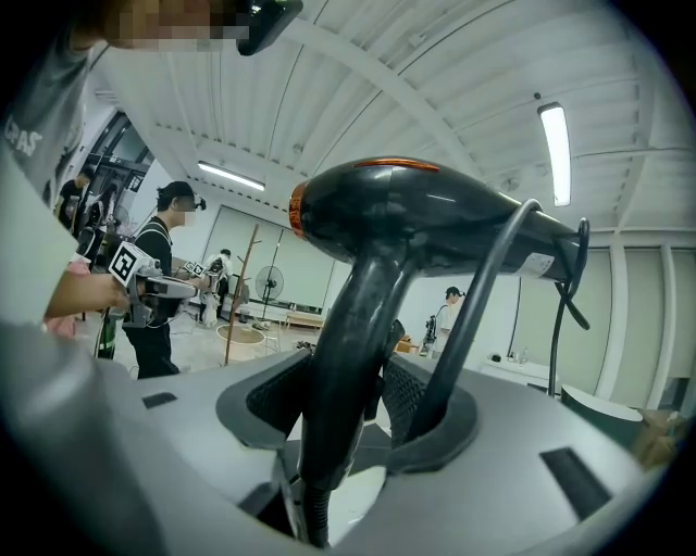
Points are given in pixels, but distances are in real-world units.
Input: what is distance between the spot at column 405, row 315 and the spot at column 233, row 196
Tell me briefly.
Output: roughly 5.13 m
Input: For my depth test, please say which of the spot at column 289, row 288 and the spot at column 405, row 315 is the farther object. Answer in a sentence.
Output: The more distant is the spot at column 289, row 288.
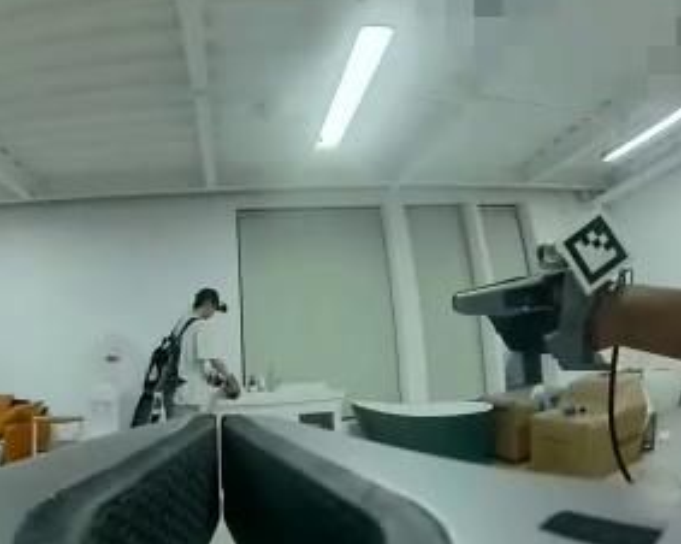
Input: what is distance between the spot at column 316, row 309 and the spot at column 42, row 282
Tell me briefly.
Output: roughly 2.68 m
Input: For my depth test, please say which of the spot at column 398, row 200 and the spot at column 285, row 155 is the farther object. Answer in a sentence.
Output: The more distant is the spot at column 398, row 200.
